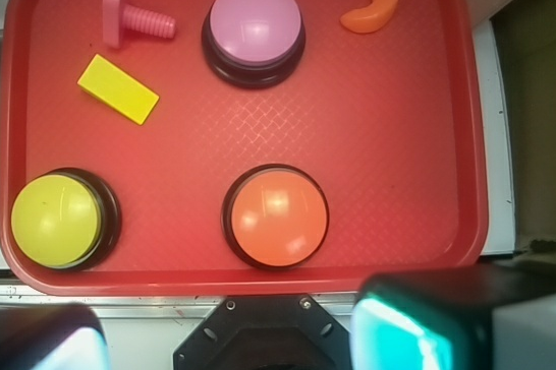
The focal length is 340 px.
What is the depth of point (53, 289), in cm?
26.9
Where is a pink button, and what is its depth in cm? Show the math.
Position in the image: (255, 27)
Endpoints: (209, 23), (301, 23)
Apparent span = 301 - 209 = 92 px
Real span ≈ 7.1 cm
Depth = focal length × real span / apparent span = 340 × 7.1 / 92 = 26.2 cm
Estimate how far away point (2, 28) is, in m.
0.298
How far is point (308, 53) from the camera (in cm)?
28.7
